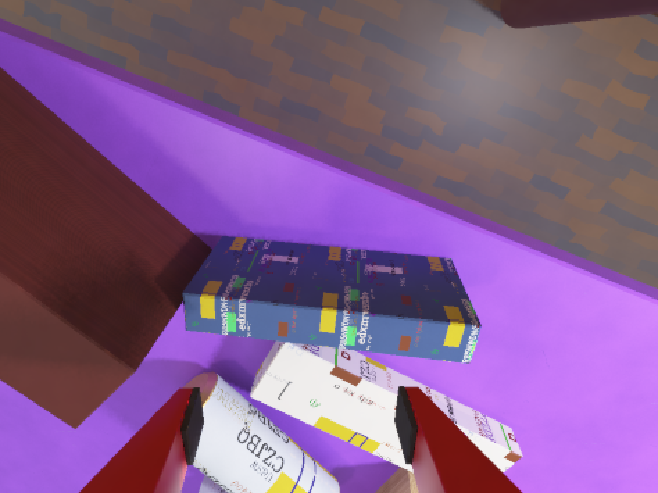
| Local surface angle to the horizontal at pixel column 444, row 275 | 90 degrees |
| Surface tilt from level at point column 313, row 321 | 0 degrees |
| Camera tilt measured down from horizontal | 66 degrees |
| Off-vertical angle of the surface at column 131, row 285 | 0 degrees |
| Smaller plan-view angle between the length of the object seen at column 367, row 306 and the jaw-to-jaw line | 3 degrees |
